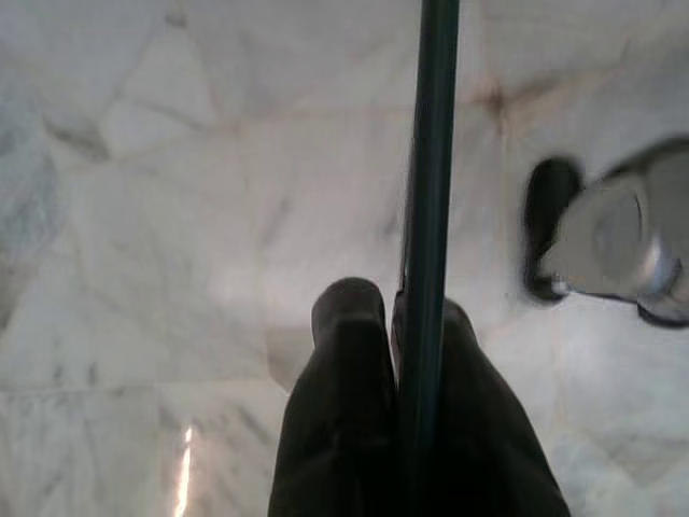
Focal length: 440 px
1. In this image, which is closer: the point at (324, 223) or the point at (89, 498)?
point at (324, 223)
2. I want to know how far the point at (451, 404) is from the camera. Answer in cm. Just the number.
6.3
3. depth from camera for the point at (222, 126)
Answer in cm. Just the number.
63.5
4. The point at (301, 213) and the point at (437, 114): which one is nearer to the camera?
point at (437, 114)
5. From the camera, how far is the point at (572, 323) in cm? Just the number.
60.3
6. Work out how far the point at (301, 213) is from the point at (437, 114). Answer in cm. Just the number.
58.6
